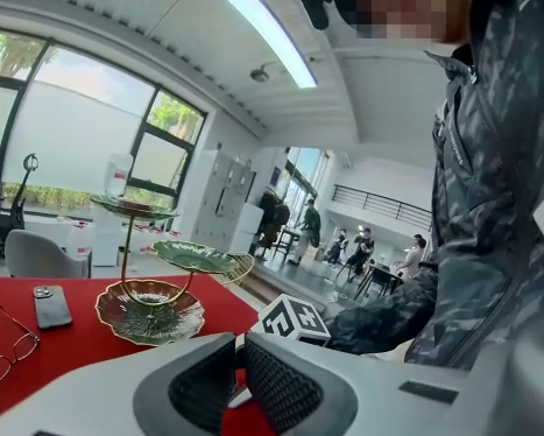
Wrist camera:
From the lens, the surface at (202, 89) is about 233 centimetres away.
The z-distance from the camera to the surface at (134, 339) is 21 centimetres.
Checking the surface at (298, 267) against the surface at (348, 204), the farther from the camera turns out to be the surface at (348, 204).
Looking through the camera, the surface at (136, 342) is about 20 centimetres away.
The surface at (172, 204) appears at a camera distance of 282 centimetres.
